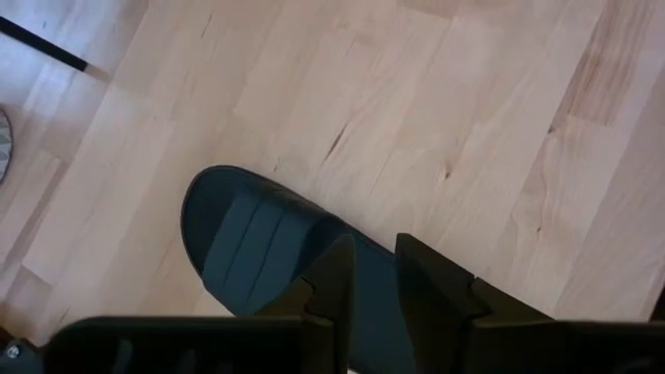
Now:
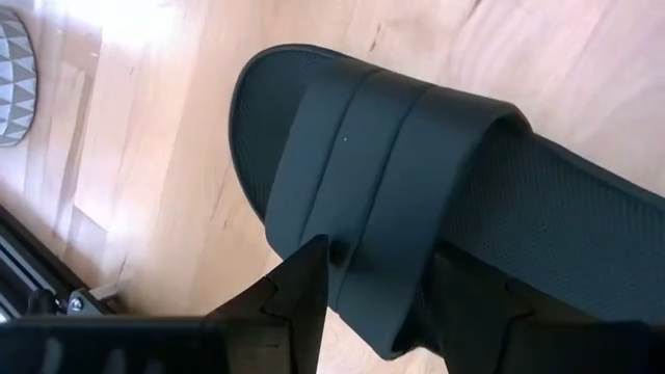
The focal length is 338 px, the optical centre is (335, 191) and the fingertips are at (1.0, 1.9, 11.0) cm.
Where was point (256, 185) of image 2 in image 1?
[194, 251]
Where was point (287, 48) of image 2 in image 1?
[223, 168]
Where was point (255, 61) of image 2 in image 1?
[203, 171]
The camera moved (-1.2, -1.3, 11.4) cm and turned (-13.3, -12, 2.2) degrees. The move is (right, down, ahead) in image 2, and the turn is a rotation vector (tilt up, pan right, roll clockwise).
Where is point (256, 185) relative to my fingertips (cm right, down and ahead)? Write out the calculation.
In image 1: (194, 251)
Lens distortion: small
Corrected for the turn = (194, 251) rotated by (13.3, 12, -2.2) degrees = (274, 174)
Shift in x = 274 - 256 = 18 px
Pixels from centre = 274 - 335 = -61 px
Depth = (focal length * move right - pixels from centre * move ahead) / shift = (338 * (-1.2) - (-61) * 11.4) / 18 = (-405.6 - (-695.4)) / 18 = 289.8 / 18 = 16.1 cm
Right of the camera = (x - centre x) * depth / focal length = (256 - 335) * 16.1 / 338 = -3.8 cm
Down from the camera = (y - centre y) * depth / focal length = (185 - 191) * 16.1 / 338 = -0.3 cm
From the fingertips = (right, down, depth) - fingertips = (-3.8, -0.3, 16.1) - (1.0, 1.9, 11.0) = (-4.8, -2.2, 5.1) cm
Would closing now pinch that exact spot? no
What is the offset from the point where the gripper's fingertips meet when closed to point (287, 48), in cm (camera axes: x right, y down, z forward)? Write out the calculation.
In image 1: (223, 168)
Lens distortion: small
Corrected for the turn = (223, 168) rotated by (13.3, 12, -2.2) degrees = (292, 92)
Shift in y = 92 - 48 = 44 px
Pixels from centre = 92 - 191 = -99 px
Depth = (focal length * move down - pixels from centre * move ahead) / shift = (338 * (-1.3) - (-99) * 11.4) / 44 = (-439.4 - (-1128.6)) / 44 = 689.2 / 44 = 15.7 cm
Right of the camera = (x - centre x) * depth / focal length = (287 - 335) * 15.7 / 338 = -2.2 cm
Down from the camera = (y - centre y) * depth / focal length = (48 - 191) * 15.7 / 338 = -6.6 cm
From the fingertips = (right, down, depth) - fingertips = (-2.2, -6.6, 15.7) - (1.0, 1.9, 11.0) = (-3.2, -8.5, 4.7) cm
Would closing now pinch that exact spot? no
